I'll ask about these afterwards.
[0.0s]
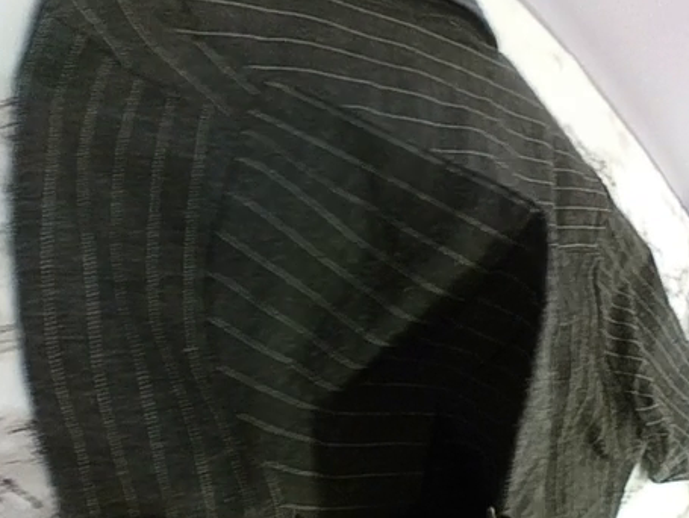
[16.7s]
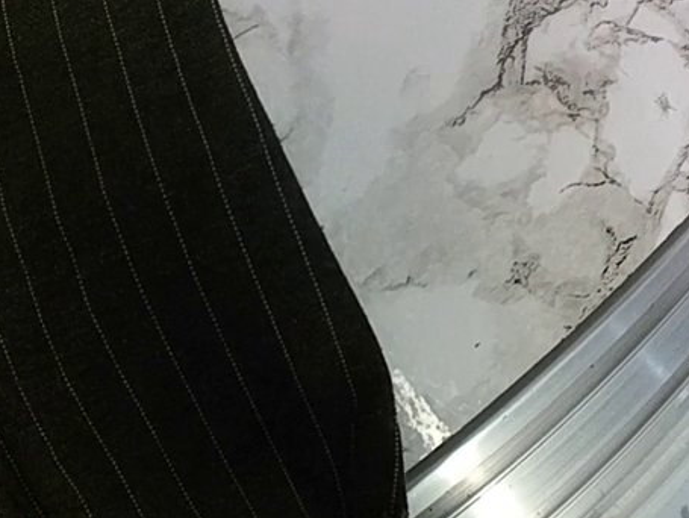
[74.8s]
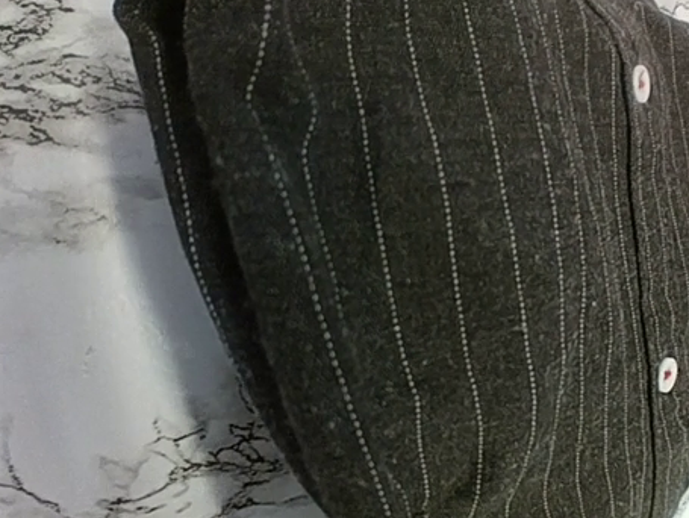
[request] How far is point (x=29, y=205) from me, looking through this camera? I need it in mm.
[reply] 104
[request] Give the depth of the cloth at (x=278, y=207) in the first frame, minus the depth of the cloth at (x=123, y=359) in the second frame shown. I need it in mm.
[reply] 52
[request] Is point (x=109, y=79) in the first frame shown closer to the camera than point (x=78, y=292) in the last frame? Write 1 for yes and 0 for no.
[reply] 0
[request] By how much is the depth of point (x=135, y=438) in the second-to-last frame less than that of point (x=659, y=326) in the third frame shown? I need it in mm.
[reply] 51
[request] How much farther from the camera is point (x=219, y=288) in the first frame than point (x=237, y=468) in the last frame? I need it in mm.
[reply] 25
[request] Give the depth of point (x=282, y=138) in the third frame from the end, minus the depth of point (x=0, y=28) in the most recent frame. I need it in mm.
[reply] 68
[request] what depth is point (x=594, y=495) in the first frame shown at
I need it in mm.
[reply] 294
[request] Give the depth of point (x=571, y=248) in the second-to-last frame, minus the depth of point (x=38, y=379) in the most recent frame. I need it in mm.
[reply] 23
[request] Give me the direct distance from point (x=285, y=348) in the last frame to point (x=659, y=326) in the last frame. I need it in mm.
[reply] 144
